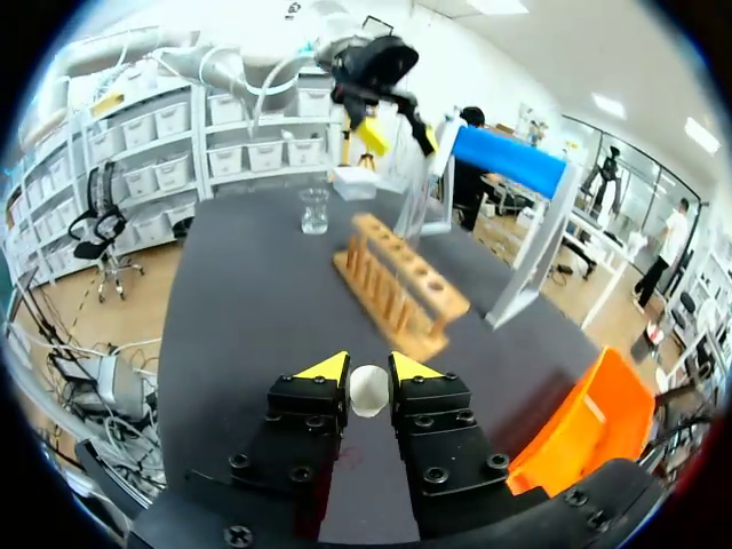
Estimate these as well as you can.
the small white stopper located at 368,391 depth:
90 mm.
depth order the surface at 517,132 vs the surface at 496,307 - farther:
The surface at 517,132.
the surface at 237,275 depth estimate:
379 mm.
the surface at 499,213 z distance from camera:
2947 mm.
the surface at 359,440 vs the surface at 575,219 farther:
The surface at 575,219.
